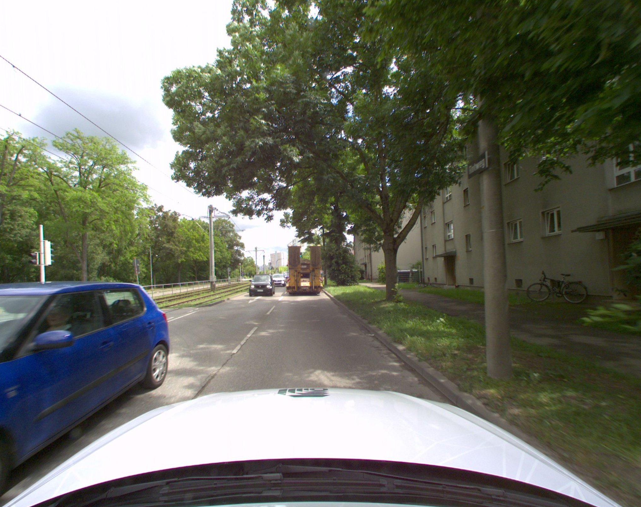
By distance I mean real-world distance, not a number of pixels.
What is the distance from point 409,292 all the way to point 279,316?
1162cm

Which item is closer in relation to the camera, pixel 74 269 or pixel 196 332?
pixel 196 332

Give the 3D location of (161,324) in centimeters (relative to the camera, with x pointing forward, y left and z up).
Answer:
(416, 226, -99)

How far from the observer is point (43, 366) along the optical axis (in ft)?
7.25

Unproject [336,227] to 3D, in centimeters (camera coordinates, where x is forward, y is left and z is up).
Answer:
(3480, -164, 278)

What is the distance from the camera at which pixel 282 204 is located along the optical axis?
15.0m

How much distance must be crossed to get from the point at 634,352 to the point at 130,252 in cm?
4408

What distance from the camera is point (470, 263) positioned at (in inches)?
761

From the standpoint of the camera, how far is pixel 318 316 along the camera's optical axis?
1086 centimetres

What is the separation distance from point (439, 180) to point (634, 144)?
3.33 m

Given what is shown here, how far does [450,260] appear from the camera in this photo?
76.5 ft

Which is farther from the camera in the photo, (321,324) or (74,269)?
(74,269)

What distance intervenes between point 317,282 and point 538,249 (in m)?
12.1

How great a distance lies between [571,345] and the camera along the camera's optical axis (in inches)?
219

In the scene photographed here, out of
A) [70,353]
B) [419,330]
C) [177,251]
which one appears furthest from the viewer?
[177,251]

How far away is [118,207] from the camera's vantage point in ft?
90.4

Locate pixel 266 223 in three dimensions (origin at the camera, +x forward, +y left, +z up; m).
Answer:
(14.68, 2.63, 1.43)

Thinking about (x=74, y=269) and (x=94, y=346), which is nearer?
(x=94, y=346)

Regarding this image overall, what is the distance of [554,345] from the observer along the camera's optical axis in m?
5.56

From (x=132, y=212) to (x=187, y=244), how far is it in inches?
812

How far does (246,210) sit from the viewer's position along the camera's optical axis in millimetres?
13457

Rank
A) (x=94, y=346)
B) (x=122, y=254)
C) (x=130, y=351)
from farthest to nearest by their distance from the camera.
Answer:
(x=122, y=254)
(x=130, y=351)
(x=94, y=346)

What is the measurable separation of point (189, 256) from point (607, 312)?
2146 inches
